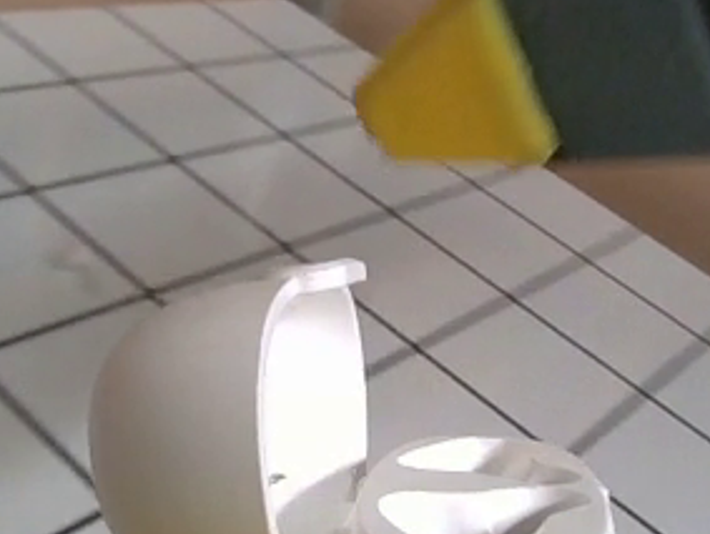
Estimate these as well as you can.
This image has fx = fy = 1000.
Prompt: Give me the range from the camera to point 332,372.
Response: roughly 10.7 centimeters

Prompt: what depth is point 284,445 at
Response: roughly 10.3 centimeters

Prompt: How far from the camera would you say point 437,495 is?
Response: roughly 7.0 centimeters

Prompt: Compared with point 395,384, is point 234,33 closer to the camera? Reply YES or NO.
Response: NO

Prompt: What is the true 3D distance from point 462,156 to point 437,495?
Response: roughly 12.5 centimeters

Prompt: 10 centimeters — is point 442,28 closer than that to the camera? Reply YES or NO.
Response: NO

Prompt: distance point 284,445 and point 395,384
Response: roughly 40.2 centimeters

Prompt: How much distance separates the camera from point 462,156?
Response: roughly 18.8 centimeters

